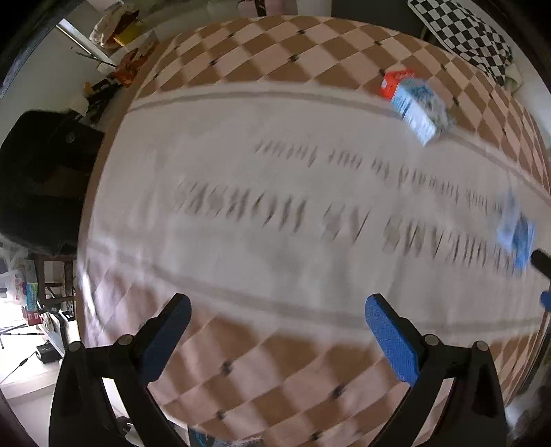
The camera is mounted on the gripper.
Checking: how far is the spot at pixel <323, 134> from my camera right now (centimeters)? 17.3
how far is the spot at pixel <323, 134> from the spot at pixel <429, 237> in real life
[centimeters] 13.4
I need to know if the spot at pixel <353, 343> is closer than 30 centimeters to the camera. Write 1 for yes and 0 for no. 1
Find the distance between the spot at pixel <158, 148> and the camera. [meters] 0.196
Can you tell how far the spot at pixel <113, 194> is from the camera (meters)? 0.199
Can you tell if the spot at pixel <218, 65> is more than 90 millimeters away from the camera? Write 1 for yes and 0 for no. 1
